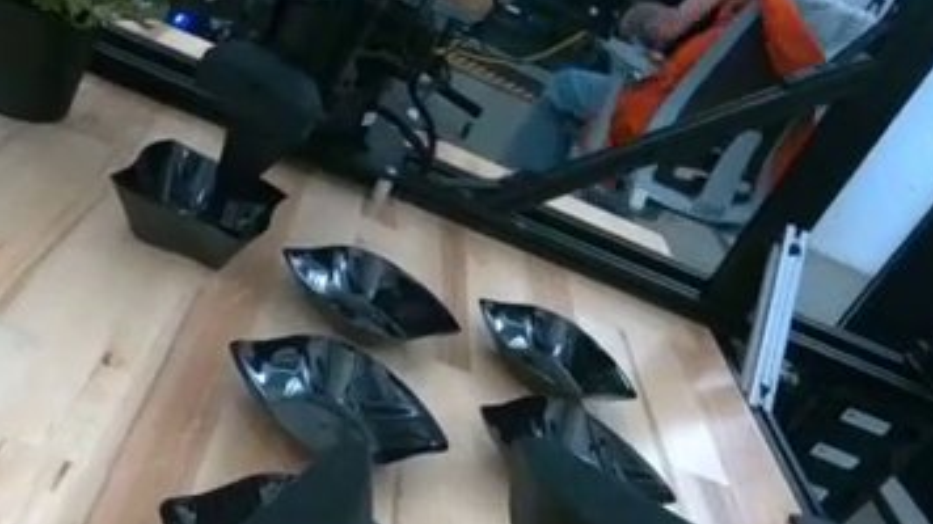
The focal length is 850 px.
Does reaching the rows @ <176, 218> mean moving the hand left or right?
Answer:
left
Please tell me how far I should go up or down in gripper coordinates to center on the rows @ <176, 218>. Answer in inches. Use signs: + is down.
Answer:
1.8
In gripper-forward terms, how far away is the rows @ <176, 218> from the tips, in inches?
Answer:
14.6
